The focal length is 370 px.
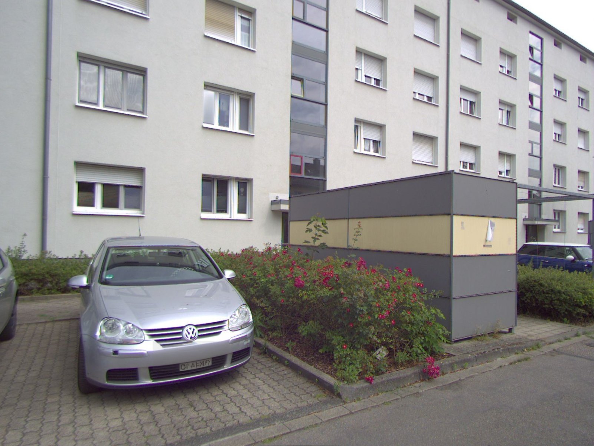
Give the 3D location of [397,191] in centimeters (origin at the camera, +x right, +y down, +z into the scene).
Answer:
(159, -48, 571)

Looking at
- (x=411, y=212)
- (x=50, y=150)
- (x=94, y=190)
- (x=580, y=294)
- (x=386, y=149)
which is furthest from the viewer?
(x=386, y=149)

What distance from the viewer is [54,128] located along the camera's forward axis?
31.6 ft

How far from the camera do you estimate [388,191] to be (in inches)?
231

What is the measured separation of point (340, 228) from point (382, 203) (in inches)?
47.3

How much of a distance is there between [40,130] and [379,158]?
11660 mm

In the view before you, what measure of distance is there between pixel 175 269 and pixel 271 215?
7.90 m

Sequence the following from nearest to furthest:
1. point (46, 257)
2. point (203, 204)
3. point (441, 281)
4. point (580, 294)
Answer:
point (441, 281), point (580, 294), point (46, 257), point (203, 204)

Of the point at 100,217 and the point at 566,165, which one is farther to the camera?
the point at 566,165

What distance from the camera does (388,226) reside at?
584cm

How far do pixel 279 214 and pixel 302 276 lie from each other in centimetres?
837

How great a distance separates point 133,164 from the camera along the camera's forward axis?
1057cm

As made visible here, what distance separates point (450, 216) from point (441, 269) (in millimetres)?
705

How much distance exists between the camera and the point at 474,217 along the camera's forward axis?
520 cm

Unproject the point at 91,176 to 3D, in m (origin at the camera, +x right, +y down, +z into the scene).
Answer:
(-5.69, -1.24, 10.29)

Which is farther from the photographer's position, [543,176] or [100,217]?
[543,176]

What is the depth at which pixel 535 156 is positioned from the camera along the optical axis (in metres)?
22.5

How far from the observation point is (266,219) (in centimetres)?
1271

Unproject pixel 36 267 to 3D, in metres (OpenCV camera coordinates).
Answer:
(-5.59, 0.92, 7.99)

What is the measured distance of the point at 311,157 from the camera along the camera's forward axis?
15375 mm

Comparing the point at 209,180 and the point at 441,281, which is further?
the point at 209,180

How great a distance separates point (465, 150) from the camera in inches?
746

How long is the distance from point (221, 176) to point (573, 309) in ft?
32.5
